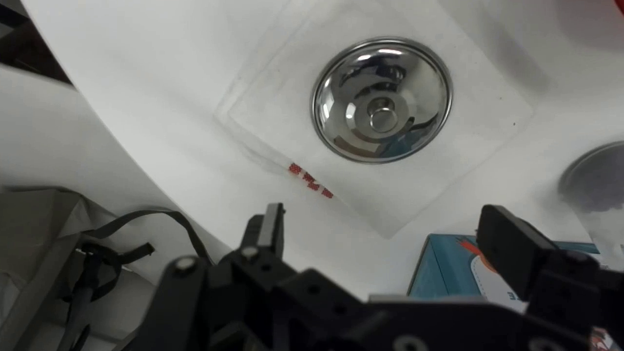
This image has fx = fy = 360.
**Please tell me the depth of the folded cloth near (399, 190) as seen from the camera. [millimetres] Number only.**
287

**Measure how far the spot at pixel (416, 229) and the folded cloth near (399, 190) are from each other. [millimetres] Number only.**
63

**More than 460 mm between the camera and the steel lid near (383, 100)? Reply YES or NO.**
NO

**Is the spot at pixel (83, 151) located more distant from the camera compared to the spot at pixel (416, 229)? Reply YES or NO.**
YES

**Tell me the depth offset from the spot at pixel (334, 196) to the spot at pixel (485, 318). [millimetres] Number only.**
-217

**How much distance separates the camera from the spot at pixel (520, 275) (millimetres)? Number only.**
130

